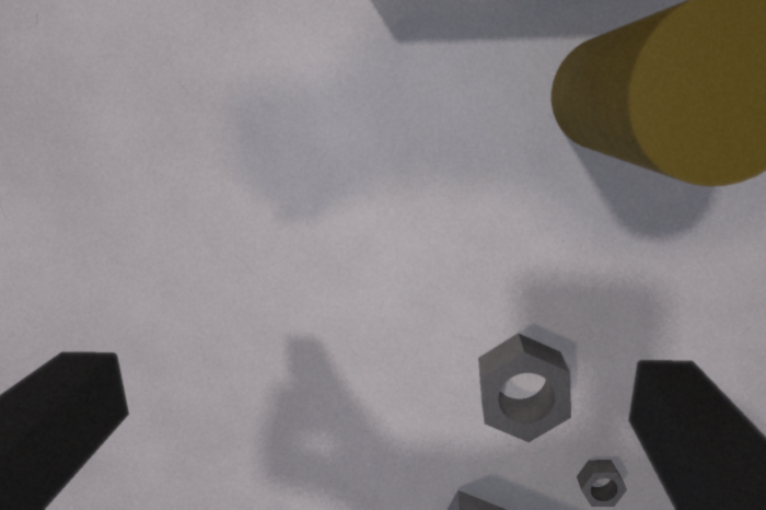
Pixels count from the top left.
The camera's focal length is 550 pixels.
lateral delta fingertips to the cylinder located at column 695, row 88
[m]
right by 0.051 m
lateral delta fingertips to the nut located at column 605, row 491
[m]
right by 0.065 m
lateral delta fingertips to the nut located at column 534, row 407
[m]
right by 0.040 m
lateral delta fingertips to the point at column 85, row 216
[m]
left by 0.093 m
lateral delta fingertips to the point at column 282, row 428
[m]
left by 0.041 m
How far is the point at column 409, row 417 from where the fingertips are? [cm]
8.8 cm
